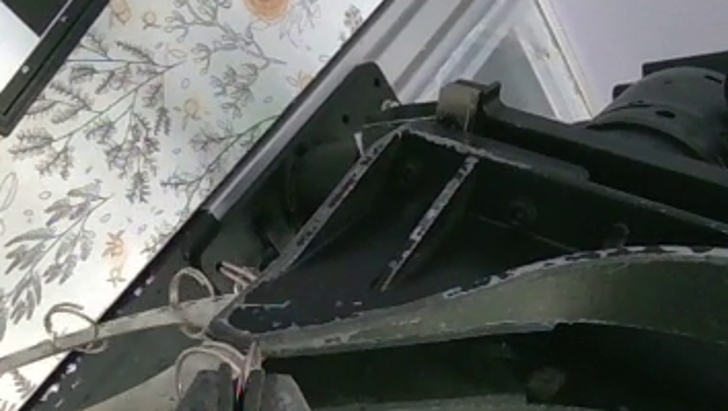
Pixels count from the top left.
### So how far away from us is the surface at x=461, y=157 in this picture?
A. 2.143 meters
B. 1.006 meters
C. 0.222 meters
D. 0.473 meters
C

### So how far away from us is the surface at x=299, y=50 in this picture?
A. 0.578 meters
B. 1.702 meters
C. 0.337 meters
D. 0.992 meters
A

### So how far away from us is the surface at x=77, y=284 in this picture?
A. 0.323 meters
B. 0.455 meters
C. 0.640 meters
B

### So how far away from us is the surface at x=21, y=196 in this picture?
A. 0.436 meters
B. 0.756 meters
A

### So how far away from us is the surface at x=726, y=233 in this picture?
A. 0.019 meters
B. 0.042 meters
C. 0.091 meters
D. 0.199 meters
D

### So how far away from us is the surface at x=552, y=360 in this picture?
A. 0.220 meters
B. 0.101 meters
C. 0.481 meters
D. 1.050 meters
A

